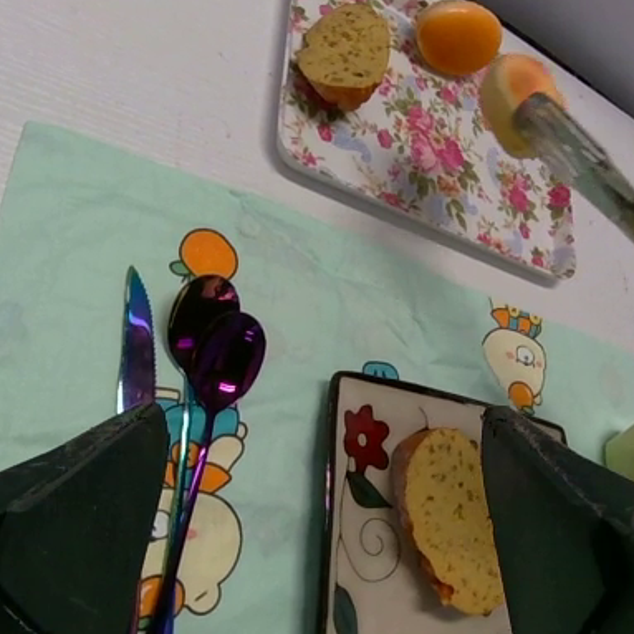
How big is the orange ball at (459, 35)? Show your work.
Real span ~ 5.7 cm
Endpoints: (459, 0), (459, 75)
Span in the image = 75 - 0 = 75 px
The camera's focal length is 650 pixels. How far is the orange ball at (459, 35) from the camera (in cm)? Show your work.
Distance = focal length * real span / span in the image = 650 * 5.7 / 75 = 49.4 cm
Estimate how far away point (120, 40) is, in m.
0.39
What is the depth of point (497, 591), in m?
0.39
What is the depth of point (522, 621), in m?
0.11
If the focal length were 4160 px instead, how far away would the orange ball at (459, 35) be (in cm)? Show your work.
Distance = focal length * real span / span in the image = 4160 * 5.7 / 75 = 316.2 cm
